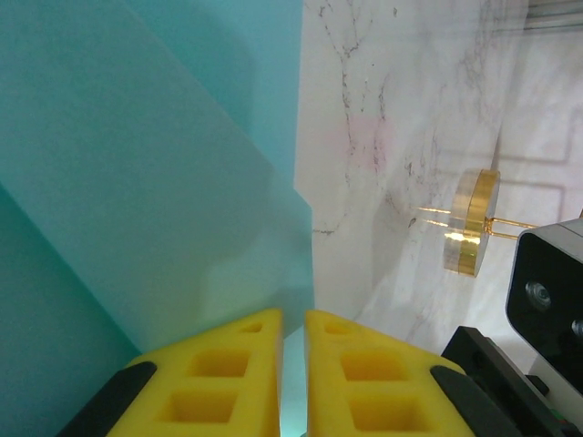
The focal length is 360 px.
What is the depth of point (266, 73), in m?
0.09
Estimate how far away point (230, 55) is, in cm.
7.8
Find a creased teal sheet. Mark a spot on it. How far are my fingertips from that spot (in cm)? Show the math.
Where the fingertips would meet: pixel (293, 328), depth ≈ 9.5 cm
Creased teal sheet: pixel (152, 195), depth ≈ 6.6 cm
Ahead = object depth - fingertip depth = 6.6 - 9.5 = -2.9 cm
Right of the fingertips ≈ -2.6 cm
Down from the fingertips ≈ -3.4 cm
Total distance = √(ahead² + right² + down²) = √((-2.9)² + (-2.6)² + (-3.4)²) = 5.2 cm
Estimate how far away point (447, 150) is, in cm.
27.7
